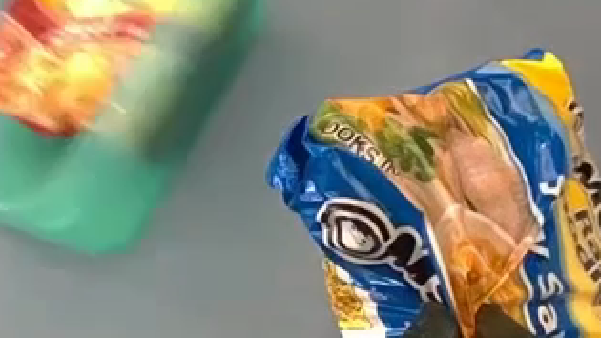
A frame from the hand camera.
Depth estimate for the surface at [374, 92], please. 31.1 cm
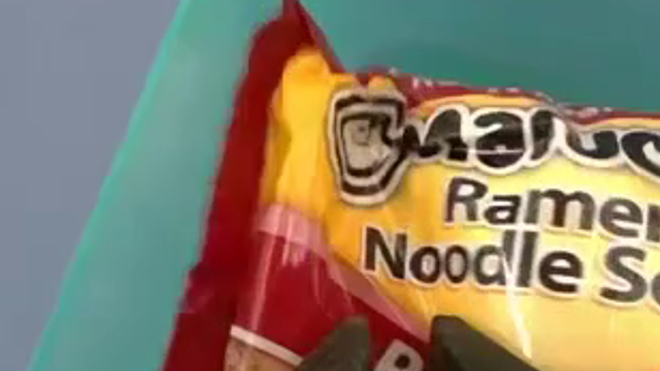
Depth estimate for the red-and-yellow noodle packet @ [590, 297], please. 9.7 cm
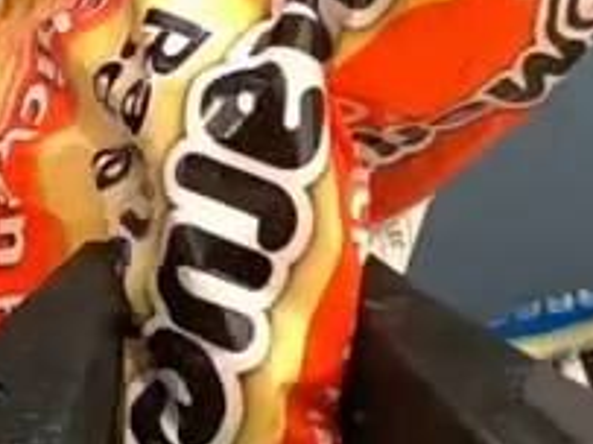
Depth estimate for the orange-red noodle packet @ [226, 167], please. 8.4 cm
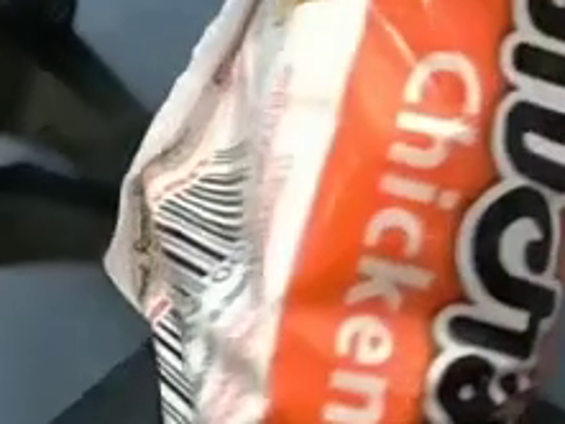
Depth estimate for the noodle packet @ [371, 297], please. 6.7 cm
